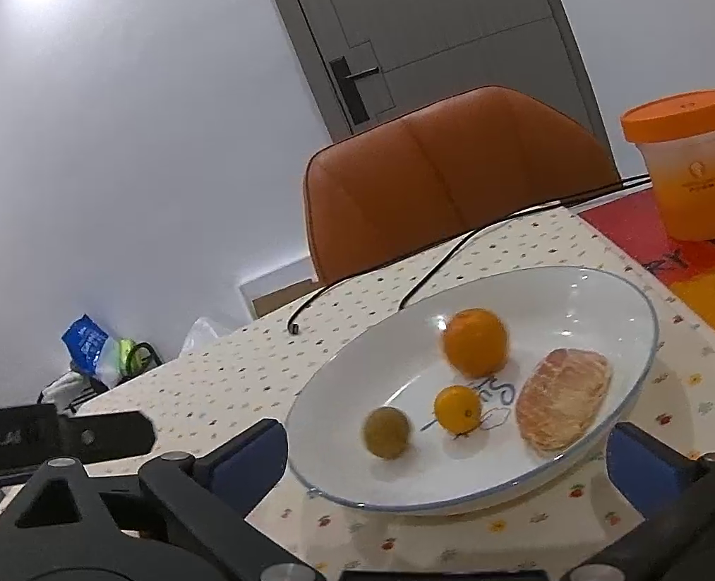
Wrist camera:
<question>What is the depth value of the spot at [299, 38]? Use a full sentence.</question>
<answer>Relative to the camera, the spot at [299, 38] sits at a depth of 64.0 inches.</answer>
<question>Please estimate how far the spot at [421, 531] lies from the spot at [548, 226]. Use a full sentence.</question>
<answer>The spot at [548, 226] lies at a distance from the spot at [421, 531] of about 15.1 inches.</answer>
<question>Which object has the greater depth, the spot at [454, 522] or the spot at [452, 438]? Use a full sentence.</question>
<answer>From the camera's viewpoint, the farther of the spot at [454, 522] and the spot at [452, 438] is the spot at [452, 438].</answer>
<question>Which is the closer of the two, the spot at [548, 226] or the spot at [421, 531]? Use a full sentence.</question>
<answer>Measured from the camera, the closer of the spot at [548, 226] and the spot at [421, 531] is the spot at [421, 531].</answer>
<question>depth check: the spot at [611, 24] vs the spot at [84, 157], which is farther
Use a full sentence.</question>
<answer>Of the spot at [611, 24] and the spot at [84, 157], the more remote from the camera is the spot at [84, 157].</answer>
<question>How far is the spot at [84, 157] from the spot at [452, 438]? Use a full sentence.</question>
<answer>From the spot at [84, 157] to the spot at [452, 438] it is 78.5 inches.</answer>
